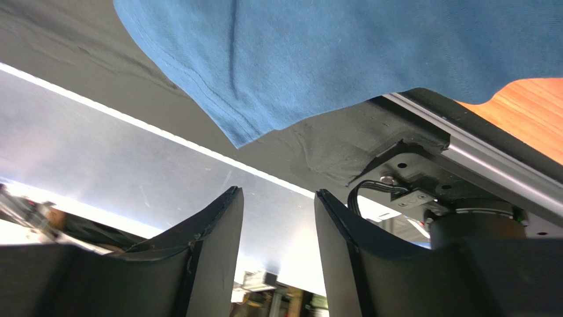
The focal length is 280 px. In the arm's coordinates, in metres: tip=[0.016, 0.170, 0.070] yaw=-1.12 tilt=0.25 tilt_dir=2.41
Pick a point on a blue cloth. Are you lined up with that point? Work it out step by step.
Blue cloth: at (274, 62)
Spot straight below the gripper: (297, 111)
Gap right in the picture ≈ -0.014 m
Gap up in the picture ≈ 0.035 m
Picture right, in the arm's axes = (cos(yaw), sin(yaw)) = (cos(-1.12), sin(-1.12)) = (0.436, -0.900)
Picture up, in the arm's axes = (-sin(yaw), cos(yaw)) = (0.900, 0.436)
Move = gap right * picture right + gap up * picture up = -0.014 * (0.436, -0.900) + 0.035 * (0.900, 0.436) = (0.025, 0.028) m
Goal = tip + move = (0.016, 0.170) + (0.025, 0.028) = (0.041, 0.198) m
Distance to move = sqrt(0.025^2 + 0.028^2) = 0.038 m
Lined up (within 0.02 m)? 0.038 >= 0.02, so no
